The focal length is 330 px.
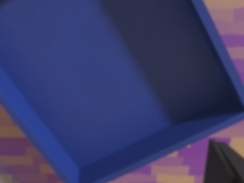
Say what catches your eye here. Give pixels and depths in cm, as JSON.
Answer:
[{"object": "tray", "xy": [101, 45], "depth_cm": 21.0}]

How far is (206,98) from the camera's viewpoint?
0.762 feet

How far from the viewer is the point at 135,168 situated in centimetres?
22.6

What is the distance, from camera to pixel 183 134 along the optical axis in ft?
0.735

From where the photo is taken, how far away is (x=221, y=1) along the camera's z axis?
20.7 centimetres

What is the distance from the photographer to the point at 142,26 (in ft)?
0.679
